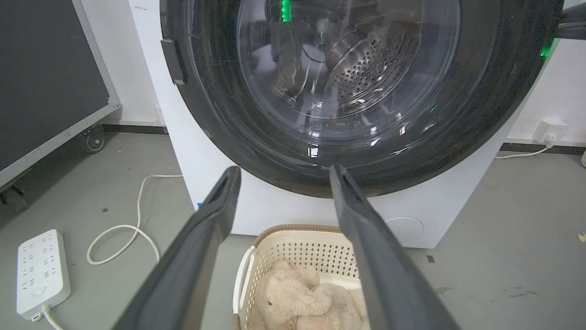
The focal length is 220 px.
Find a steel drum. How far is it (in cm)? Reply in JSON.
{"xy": [366, 64], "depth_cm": 36.3}
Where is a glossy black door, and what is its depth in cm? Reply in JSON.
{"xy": [219, 115], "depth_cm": 35.5}
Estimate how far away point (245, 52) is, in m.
0.347
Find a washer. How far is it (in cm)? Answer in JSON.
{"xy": [274, 211], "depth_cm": 52.1}
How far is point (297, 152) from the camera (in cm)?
39.3
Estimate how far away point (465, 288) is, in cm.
50.7
